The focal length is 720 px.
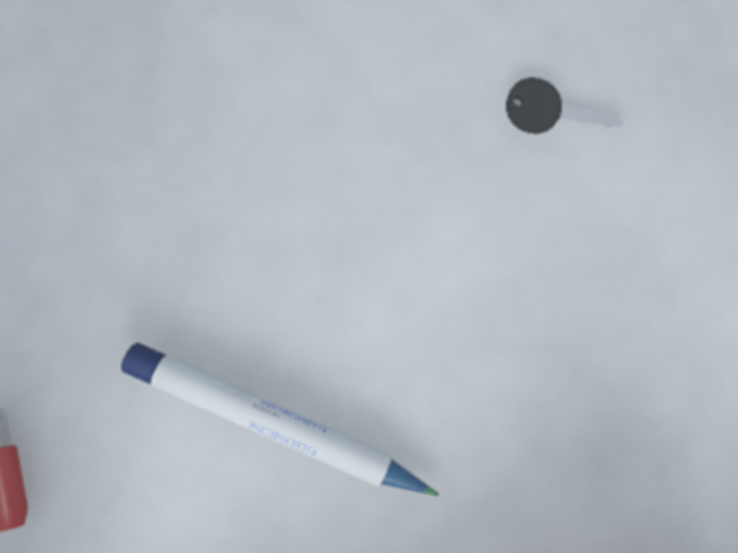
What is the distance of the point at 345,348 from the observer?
0.997 ft

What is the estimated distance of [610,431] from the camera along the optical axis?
0.302 meters

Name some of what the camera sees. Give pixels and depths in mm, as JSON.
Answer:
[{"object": "key", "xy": [548, 108], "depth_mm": 323}, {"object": "marker", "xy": [268, 418], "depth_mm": 285}]

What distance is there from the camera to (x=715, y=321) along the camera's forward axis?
1.024ft

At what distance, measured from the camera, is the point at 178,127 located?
1.043 ft

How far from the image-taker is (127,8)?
1.070 feet

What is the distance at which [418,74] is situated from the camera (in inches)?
12.86
